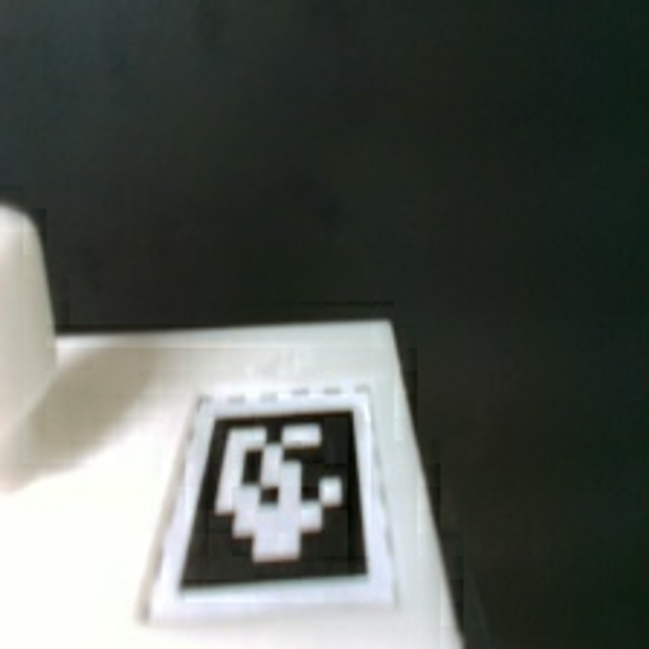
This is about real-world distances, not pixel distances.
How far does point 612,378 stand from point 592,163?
4.2 cm

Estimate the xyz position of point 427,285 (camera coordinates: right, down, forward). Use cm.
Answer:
(3.0, -0.6, 13.8)

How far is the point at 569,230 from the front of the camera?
0.14 metres

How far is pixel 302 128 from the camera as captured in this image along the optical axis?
0.13 m

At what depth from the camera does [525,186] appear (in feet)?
0.44

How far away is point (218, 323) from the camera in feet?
0.45

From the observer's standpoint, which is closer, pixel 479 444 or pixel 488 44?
pixel 488 44

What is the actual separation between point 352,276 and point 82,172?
3.02 inches

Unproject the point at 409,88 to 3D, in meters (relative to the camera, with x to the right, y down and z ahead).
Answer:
(0.022, -0.036, 0.126)

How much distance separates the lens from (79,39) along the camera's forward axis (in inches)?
4.67

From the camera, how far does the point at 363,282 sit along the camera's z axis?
0.449 ft

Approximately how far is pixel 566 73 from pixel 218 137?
0.10m

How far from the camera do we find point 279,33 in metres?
0.12

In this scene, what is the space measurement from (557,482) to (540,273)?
1.74 inches

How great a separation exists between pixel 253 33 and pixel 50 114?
5.5 cm

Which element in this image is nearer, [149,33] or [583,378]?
[149,33]

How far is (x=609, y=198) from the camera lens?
0.14 metres

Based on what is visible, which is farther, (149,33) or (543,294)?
(543,294)

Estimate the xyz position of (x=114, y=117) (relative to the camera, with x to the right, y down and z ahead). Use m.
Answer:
(-0.058, -0.031, 0.123)

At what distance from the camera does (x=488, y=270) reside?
138mm
